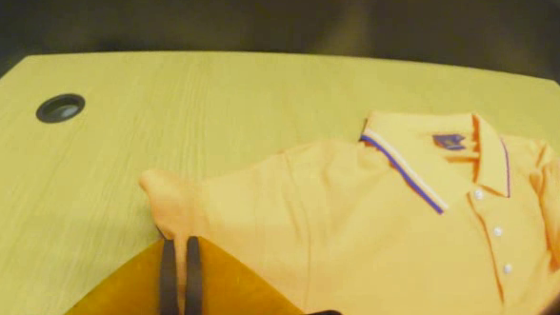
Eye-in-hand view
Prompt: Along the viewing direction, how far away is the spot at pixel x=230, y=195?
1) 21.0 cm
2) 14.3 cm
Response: 1) 21.0 cm

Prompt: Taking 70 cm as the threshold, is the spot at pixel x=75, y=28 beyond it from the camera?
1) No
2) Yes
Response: 1) No

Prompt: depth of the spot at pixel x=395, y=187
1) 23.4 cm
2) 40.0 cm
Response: 1) 23.4 cm

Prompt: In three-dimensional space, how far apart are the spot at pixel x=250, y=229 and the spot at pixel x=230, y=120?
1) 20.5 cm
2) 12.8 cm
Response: 2) 12.8 cm

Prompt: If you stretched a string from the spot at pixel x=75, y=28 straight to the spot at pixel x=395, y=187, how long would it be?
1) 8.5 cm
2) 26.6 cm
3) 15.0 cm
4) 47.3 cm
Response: 4) 47.3 cm

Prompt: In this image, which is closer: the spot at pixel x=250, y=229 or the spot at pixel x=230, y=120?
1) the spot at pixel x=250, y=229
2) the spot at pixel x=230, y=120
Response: 1) the spot at pixel x=250, y=229

